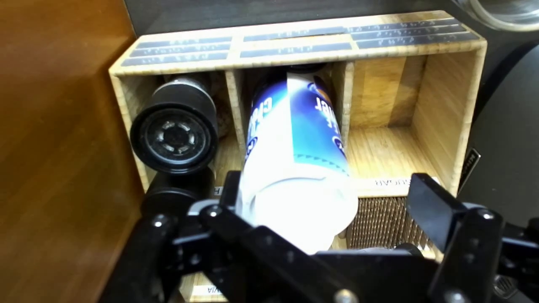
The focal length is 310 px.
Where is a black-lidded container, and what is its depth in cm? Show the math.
Location: (173, 135)
Endpoints: (170, 80), (176, 174)
Span in the image = √((176 - 170)² + (174 - 80)²) = 94 px
Physical span ≈ 7.1 cm
Depth = focal length × physical span / span in the image = 310 × 7.1 / 94 = 23.4 cm
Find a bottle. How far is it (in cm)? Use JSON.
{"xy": [296, 190], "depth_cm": 18.9}
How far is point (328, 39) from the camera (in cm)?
26.3
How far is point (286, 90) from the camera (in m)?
0.26
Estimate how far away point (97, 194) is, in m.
0.24
